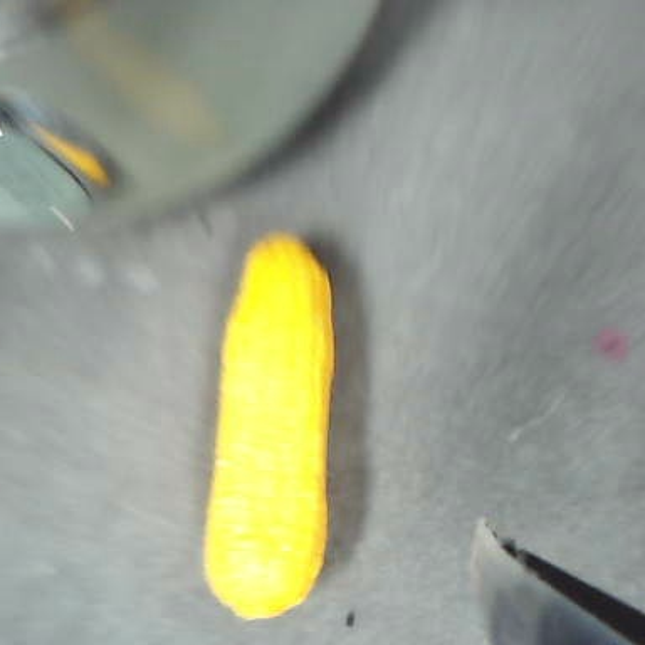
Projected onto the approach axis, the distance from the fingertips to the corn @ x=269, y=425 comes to 0.13 m.
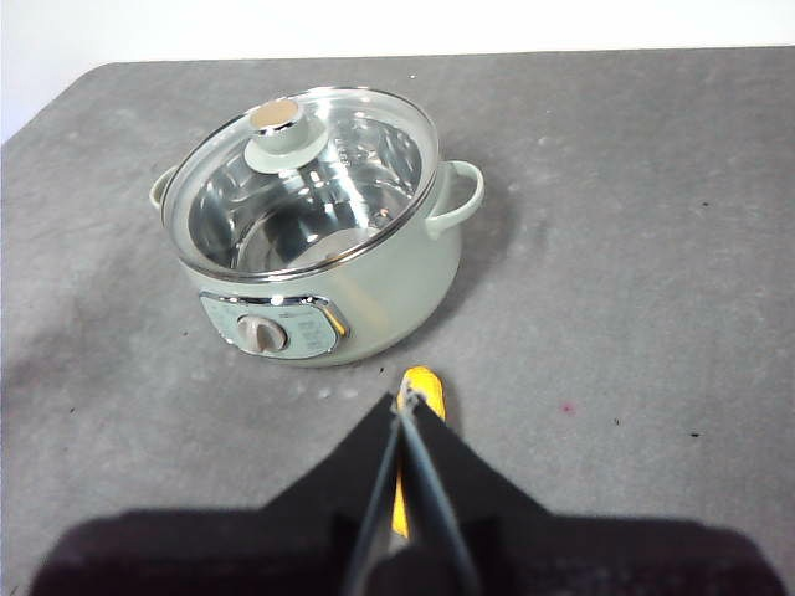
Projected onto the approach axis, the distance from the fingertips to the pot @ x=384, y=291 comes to 0.29 m.
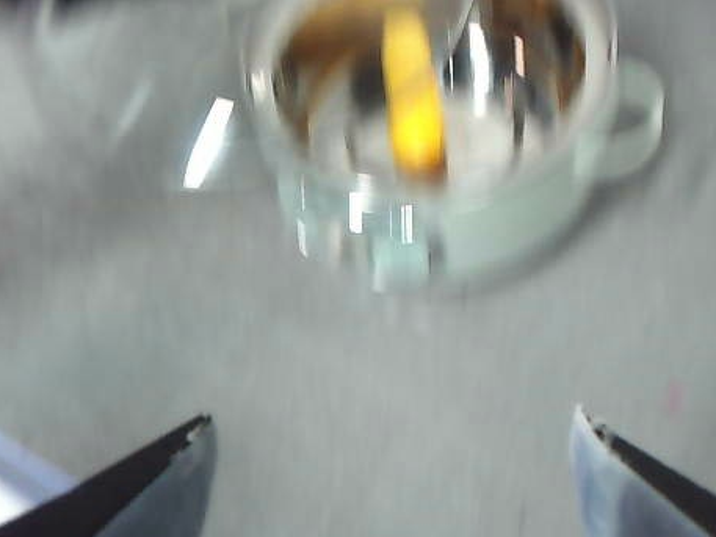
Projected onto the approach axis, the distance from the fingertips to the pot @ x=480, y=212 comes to 0.29 m.
